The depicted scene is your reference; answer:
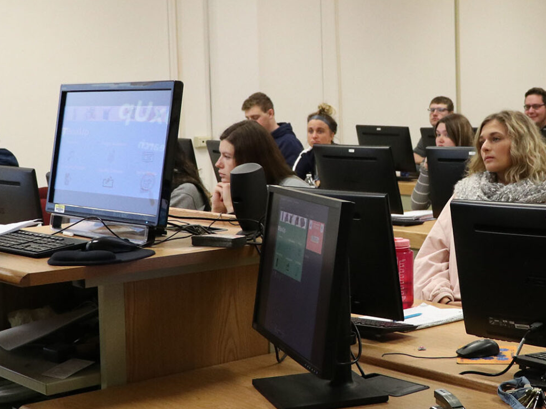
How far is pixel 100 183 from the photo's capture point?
2.63 metres

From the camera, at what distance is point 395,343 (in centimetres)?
270

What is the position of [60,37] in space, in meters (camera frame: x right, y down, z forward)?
(-1.51, -1.21, 7.52)

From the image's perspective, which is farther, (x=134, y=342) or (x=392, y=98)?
(x=392, y=98)

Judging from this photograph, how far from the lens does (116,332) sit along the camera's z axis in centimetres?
249

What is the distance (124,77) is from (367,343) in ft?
17.7

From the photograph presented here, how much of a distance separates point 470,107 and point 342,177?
520 centimetres

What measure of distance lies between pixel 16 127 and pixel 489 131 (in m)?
4.47

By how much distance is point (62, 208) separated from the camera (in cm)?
274

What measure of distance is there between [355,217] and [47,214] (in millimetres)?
1962

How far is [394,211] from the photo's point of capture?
524cm

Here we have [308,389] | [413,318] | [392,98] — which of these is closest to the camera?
[308,389]

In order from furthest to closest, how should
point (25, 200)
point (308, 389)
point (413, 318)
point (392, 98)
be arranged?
point (392, 98)
point (25, 200)
point (413, 318)
point (308, 389)

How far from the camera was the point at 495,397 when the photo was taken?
2.19 metres

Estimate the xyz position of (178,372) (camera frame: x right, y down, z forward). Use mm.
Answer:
(-229, 419, 2598)

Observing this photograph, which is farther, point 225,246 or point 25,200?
point 25,200

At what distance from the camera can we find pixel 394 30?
31.0ft

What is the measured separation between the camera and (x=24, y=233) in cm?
278

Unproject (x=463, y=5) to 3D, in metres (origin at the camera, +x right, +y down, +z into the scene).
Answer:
(1.91, -2.01, 9.96)

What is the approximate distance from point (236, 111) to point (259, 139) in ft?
15.1

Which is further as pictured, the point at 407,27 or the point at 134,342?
the point at 407,27

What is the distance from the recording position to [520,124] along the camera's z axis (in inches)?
148

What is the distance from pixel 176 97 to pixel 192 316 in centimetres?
58
